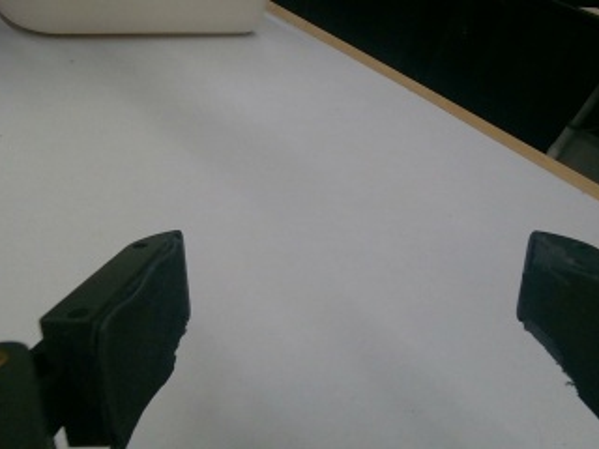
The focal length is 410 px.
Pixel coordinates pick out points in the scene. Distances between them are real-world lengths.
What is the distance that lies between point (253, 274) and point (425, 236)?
0.11 m

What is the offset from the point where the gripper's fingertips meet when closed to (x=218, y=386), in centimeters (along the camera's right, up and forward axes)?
(-4.4, -5.3, 3.8)

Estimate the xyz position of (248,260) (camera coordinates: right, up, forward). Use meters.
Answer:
(-0.025, -0.018, 0.200)

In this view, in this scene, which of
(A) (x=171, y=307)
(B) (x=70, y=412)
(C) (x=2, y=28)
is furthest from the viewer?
(C) (x=2, y=28)

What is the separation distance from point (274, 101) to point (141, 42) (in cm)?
13.7

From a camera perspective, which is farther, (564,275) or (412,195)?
(412,195)

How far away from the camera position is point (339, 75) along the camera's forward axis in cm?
42.4

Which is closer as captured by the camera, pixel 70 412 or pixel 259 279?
pixel 70 412

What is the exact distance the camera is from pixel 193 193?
0.748 feet

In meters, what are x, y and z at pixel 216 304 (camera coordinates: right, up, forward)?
(-0.035, -0.034, 0.177)

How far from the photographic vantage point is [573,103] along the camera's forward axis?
137.5 cm

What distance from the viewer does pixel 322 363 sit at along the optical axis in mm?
166

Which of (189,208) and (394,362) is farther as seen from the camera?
(189,208)

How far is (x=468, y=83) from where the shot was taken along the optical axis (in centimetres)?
151.0

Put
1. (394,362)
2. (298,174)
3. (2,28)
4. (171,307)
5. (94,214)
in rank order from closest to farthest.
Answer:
(171,307), (394,362), (94,214), (298,174), (2,28)

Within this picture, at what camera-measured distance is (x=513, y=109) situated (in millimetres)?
1502

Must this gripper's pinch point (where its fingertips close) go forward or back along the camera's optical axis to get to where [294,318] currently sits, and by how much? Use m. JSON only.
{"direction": "forward", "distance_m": 0.068}

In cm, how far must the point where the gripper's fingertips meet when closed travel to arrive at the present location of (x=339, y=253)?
10.7

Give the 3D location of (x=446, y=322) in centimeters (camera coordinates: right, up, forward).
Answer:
(7.3, -4.9, 19.8)

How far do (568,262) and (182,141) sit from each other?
0.23 m

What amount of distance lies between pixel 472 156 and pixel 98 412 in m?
0.35

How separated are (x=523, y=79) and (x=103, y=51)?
1.52 meters

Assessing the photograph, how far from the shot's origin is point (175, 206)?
0.712 feet

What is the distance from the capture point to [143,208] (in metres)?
0.21

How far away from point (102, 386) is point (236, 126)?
0.25m

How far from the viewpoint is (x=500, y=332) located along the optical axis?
0.20 m

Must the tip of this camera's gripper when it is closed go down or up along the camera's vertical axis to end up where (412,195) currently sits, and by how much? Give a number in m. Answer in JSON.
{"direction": "up", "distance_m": 0.027}
